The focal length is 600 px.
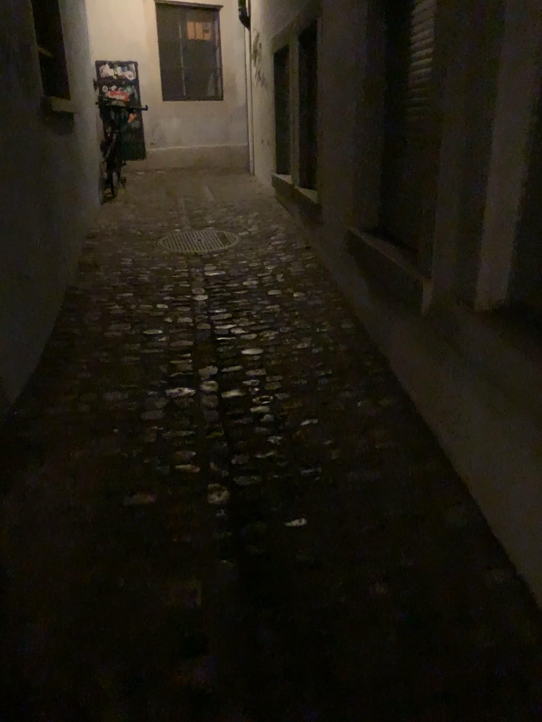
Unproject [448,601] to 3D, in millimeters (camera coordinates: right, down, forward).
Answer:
(462, 640, 1538)

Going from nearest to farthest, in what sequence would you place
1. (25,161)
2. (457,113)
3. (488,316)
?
1. (488,316)
2. (457,113)
3. (25,161)

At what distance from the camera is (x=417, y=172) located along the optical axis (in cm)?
227

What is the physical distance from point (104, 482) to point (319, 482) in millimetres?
731

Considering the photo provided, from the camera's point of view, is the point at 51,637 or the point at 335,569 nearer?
the point at 51,637

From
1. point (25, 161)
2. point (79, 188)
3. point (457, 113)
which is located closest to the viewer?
point (457, 113)

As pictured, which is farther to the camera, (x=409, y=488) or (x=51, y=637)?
(x=409, y=488)

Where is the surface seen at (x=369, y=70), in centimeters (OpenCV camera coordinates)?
(48, -136, 287)

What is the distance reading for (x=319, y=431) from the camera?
2.29 metres

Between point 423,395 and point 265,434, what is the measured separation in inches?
24.6

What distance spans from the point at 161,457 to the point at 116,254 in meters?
2.77

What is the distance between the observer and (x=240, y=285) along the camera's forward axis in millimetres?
3879

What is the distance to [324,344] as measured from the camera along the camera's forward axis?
9.79ft

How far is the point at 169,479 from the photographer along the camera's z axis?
6.76 ft

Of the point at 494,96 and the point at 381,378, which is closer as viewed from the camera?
the point at 494,96

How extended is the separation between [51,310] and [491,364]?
2.31m

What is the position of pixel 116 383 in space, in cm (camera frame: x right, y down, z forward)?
(-69, 14, 268)

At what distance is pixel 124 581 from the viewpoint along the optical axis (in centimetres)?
164

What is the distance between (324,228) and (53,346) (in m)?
1.89

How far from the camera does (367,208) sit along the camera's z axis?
3115mm

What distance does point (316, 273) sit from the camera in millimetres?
4004

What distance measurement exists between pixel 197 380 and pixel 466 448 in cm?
128

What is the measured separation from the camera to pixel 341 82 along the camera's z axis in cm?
321
